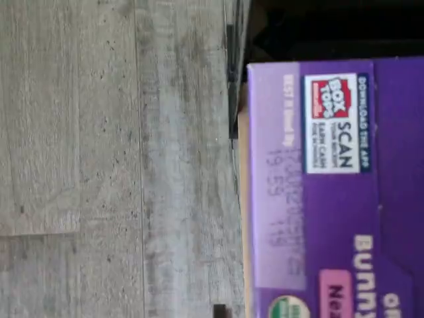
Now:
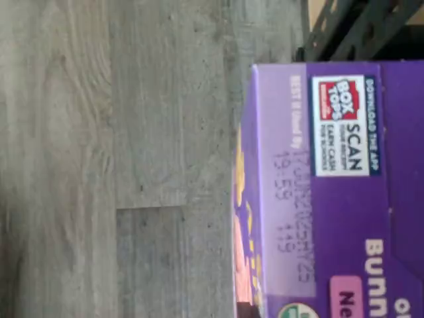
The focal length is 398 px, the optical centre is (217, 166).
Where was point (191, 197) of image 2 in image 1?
[87, 221]
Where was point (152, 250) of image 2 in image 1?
[32, 292]
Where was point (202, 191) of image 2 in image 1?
[102, 212]
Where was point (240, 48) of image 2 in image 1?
[156, 25]
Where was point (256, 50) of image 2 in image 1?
[177, 29]
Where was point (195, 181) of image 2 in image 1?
[92, 199]
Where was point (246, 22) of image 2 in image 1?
out of view
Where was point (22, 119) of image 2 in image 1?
out of view
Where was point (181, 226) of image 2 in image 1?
[72, 259]
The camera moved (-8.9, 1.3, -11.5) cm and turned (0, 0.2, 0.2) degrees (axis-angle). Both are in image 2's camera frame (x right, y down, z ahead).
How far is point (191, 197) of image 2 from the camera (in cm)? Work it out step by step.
Match in image 1: (87, 221)
Lens distortion: small
Without the rotation = (87, 221) rotated by (0, -0.2, -0.2) degrees = (86, 222)
Shift in x = 86 - 191 = -105 px
Pixels from centre = 86 - 217 = -131 px
Depth = (focal length * move right - pixels from centre * move ahead) / shift = (398 * (-8.9) - (-131) * (-11.5)) / (-105) = (-3542.2 - 1506.5) / (-105) = -5048.7 / (-105) = 48.1 cm
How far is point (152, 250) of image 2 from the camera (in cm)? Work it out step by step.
Match in image 1: (32, 292)
Lens distortion: small
Without the rotation = (32, 292) rotated by (0, -0.2, -0.2) degrees = (31, 293)
Shift in x = 31 - 152 = -121 px
Pixels from centre = 31 - 217 = -186 px
Depth = (focal length * move right - pixels from centre * move ahead) / shift = (398 * (-8.9) - (-186) * (-11.5)) / (-121) = (-3542.2 - 2139) / (-121) = -5681.2 / (-121) = 47.0 cm
